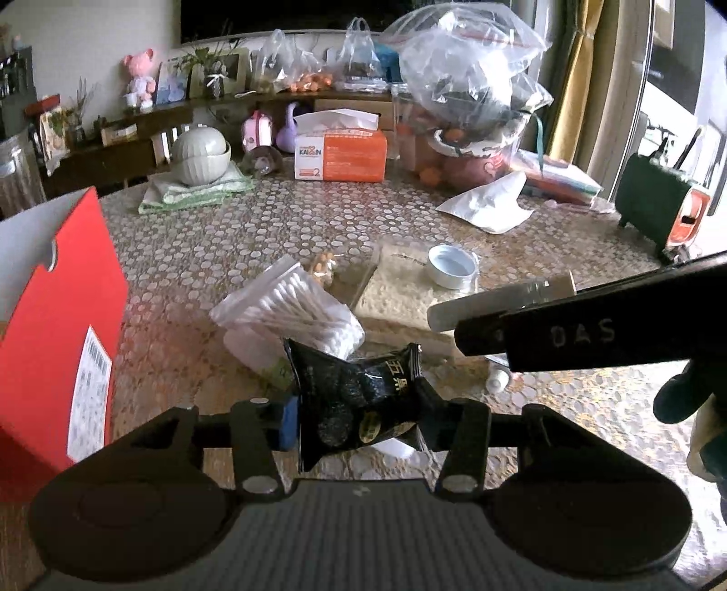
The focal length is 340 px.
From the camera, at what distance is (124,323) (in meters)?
0.24

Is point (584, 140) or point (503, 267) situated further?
point (584, 140)

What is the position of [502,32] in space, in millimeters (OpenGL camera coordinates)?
(186, 355, -313)

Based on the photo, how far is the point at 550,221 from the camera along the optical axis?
445 mm

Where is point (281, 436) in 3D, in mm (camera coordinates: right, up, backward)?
(-24, -40, -94)

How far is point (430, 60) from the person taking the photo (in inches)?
14.46

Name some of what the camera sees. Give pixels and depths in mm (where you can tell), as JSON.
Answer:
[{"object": "black snack packet", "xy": [359, 392], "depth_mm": 131}, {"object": "green appliance", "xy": [655, 209]}]

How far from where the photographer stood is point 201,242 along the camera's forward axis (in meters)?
0.34

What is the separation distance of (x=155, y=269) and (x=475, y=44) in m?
0.48

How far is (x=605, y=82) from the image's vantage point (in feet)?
3.33

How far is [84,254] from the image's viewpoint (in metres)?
0.18

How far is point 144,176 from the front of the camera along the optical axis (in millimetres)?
1527

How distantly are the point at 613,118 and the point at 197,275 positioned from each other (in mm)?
1779

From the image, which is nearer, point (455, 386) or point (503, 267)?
point (455, 386)

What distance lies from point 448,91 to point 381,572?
473 millimetres

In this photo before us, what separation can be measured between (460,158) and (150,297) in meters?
0.42

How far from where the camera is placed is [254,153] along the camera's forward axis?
48.4 cm

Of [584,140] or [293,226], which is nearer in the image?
[293,226]
